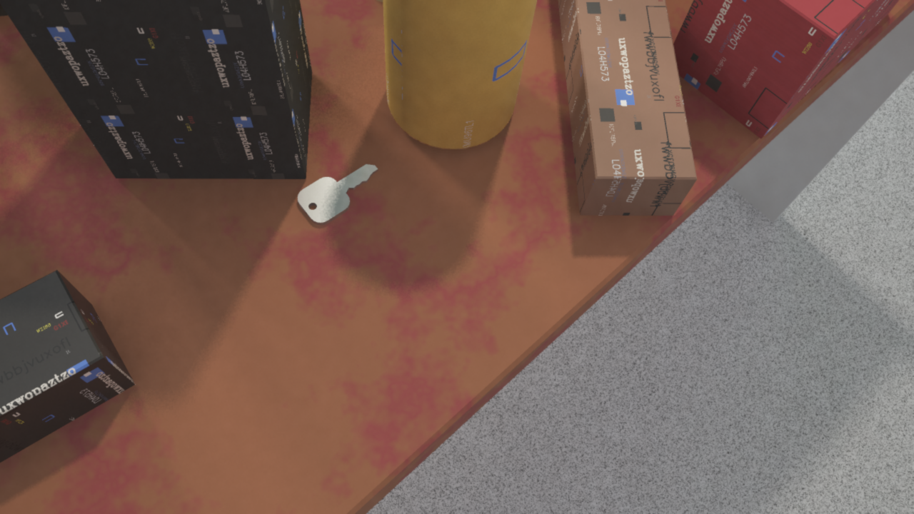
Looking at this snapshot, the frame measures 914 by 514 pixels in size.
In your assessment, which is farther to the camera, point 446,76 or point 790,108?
point 790,108

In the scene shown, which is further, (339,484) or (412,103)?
(412,103)

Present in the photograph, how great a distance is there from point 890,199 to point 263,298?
123.2 centimetres

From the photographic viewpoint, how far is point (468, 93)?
1.144 ft

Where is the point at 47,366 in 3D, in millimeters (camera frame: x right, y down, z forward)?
(-155, 41, 297)

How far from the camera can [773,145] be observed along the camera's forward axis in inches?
45.31

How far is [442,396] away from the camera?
0.342m

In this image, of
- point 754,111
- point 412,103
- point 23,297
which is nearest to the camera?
point 23,297

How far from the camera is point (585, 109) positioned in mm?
370

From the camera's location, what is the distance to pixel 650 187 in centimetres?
35.9

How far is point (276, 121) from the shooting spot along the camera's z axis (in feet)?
1.108

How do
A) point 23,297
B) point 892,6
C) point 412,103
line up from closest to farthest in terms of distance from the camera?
point 23,297
point 412,103
point 892,6

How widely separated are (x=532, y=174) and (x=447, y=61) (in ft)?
0.280

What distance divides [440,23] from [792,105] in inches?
8.00

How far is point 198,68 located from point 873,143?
131.3 cm

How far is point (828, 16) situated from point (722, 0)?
0.048 meters

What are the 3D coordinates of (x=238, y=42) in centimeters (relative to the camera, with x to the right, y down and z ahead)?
(-8.1, -7.9, 29.1)

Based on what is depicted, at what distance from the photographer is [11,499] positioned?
314 millimetres

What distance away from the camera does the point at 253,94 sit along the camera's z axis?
320mm

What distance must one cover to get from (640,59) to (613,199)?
0.232 ft

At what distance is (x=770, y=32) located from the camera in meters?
0.360

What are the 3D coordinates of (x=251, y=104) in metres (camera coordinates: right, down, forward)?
(-0.085, -0.063, 0.326)
